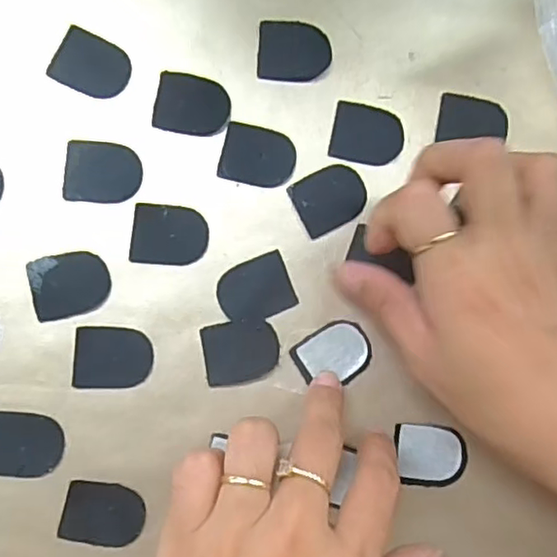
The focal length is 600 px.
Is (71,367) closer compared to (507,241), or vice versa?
(507,241)

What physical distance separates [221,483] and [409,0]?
0.24m

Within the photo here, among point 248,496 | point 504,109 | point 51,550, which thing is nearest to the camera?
point 248,496

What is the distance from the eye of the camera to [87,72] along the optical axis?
27.4 cm

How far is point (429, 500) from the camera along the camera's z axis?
11.18 inches

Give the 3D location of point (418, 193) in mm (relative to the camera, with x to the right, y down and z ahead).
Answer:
(53, -32, 227)

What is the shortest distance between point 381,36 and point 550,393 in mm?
180

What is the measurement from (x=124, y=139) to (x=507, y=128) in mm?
183

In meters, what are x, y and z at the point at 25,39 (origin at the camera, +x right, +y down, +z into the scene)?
(-0.114, -0.107, 0.269)

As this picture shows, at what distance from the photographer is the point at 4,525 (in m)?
0.26

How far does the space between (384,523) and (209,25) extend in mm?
229

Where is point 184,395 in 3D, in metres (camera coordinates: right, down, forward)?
(-0.042, 0.052, 0.268)

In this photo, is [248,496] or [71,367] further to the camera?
[71,367]

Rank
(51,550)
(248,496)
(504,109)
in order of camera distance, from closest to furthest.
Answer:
(248,496) → (51,550) → (504,109)

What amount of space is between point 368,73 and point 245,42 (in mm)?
60

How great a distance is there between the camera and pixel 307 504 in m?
0.20

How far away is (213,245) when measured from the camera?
275mm

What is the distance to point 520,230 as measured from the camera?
0.23 meters

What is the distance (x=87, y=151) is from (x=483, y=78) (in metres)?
0.19

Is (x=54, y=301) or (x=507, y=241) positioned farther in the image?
(x=54, y=301)

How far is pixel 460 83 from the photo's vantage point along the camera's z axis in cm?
29.0

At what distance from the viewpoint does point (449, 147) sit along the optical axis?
0.23 meters

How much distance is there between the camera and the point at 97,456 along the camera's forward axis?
0.864 feet
